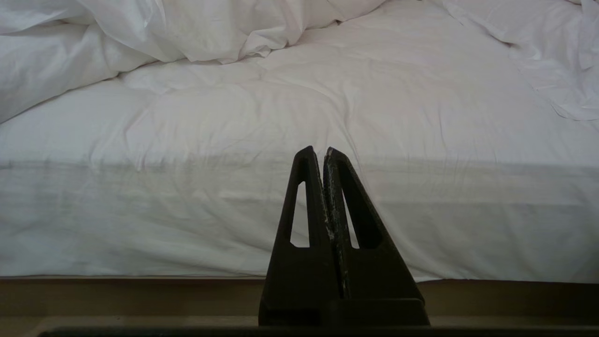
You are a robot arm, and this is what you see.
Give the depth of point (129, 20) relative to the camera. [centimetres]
roughly 49.4 centimeters
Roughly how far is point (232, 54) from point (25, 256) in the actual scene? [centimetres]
roughly 49.1 centimeters
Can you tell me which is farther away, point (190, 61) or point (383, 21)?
point (383, 21)
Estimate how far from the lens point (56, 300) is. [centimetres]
roughly 73.3 centimeters
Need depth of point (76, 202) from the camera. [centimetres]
roughly 43.3 centimeters
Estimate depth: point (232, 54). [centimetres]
roughly 58.0 centimeters
